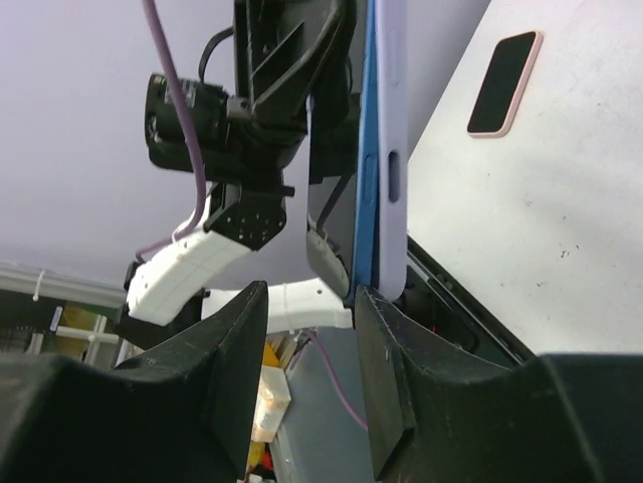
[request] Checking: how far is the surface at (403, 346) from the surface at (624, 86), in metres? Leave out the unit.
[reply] 0.494
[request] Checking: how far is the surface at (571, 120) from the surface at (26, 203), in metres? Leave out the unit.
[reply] 0.785
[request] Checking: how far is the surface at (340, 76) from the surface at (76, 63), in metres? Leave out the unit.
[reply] 0.547
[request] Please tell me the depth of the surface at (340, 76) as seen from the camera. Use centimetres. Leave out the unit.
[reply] 17.2
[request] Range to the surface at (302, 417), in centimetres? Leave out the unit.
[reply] 83.5
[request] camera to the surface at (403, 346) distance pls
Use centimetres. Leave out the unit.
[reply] 8.4
